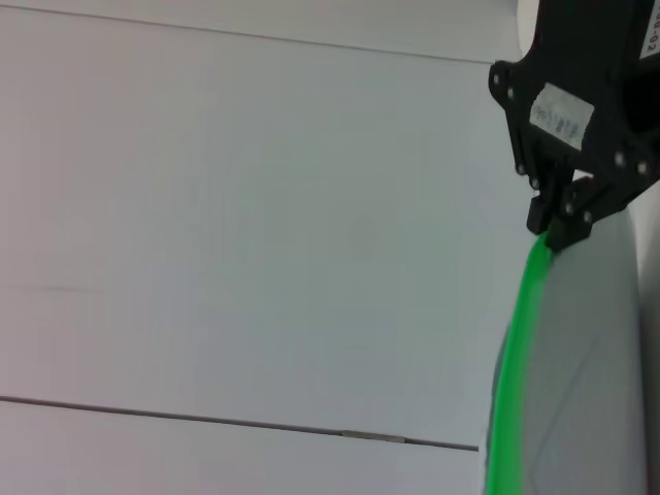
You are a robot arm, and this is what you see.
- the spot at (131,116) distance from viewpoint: 53.5 cm.
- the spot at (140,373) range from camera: 45.6 cm.
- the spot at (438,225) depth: 51.7 cm.
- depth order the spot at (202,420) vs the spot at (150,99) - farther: The spot at (150,99).
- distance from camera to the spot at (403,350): 47.3 cm.
